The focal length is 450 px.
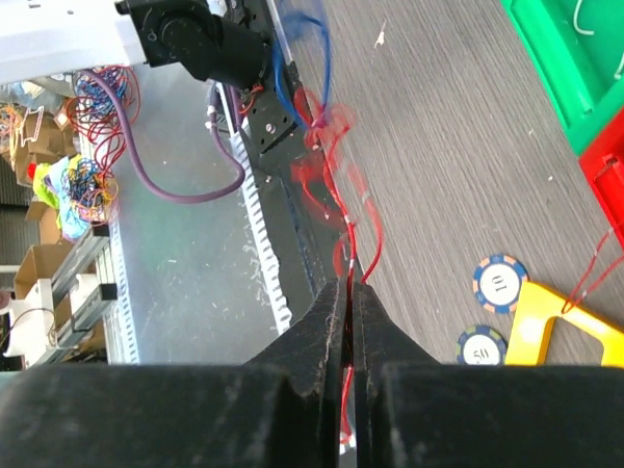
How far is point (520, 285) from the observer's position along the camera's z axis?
0.285 meters

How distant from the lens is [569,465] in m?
0.028

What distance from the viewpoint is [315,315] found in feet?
0.361

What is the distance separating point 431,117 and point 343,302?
0.870 ft

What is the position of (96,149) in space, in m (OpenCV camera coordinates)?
(-0.366, -0.145, 0.809)

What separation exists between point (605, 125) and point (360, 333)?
0.185 meters

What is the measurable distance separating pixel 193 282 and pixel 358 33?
1.193 ft

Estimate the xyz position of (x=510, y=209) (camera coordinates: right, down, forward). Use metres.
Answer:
(0.136, -0.017, 0.295)

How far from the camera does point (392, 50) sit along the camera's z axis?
378 millimetres

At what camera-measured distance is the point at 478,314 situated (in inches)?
12.17

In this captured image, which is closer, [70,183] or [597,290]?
[597,290]

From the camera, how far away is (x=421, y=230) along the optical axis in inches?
13.70

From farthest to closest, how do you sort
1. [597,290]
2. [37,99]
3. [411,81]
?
[37,99]
[411,81]
[597,290]

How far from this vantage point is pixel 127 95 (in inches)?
30.35

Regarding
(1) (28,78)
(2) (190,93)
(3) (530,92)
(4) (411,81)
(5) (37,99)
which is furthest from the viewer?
(5) (37,99)

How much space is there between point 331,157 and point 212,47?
148mm

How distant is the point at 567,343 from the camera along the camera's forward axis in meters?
0.263

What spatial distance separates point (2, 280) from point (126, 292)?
317.4 cm

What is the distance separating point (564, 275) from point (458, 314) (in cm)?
8.1

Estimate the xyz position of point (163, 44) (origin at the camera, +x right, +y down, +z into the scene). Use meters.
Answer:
(-0.127, -0.164, 0.405)

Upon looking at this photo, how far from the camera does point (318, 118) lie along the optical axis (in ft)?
1.447

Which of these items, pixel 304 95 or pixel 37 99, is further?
pixel 37 99
